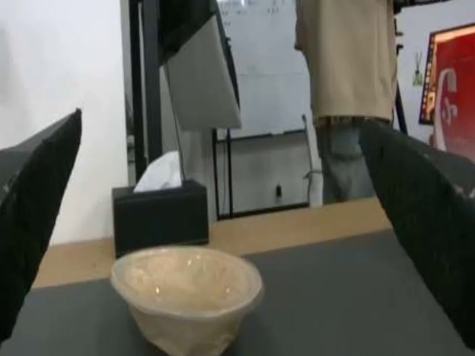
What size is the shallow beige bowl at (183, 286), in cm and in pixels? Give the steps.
Physical size ≈ 13.2 cm
Edges: (148, 339), (209, 249)
Size in the image = √((209 - 148)² + (339 - 249)²) = 109 px
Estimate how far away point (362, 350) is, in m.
0.408
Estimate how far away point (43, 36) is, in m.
0.829
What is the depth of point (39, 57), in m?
0.827
